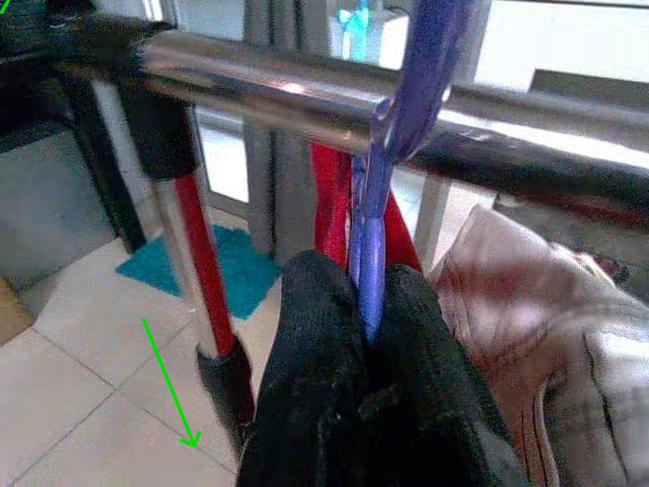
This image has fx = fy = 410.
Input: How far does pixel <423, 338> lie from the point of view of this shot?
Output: 6.6 centimetres
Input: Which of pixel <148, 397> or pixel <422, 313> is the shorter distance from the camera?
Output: pixel <422, 313>
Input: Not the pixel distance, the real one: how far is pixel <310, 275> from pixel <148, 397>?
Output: 104.9 centimetres
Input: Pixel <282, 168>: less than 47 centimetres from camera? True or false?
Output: false
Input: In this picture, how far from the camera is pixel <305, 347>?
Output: 6.3 centimetres
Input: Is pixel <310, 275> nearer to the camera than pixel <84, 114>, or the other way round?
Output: pixel <310, 275>
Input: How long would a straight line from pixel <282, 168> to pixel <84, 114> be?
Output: 59.1 centimetres
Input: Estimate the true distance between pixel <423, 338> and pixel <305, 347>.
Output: 1.9 centimetres
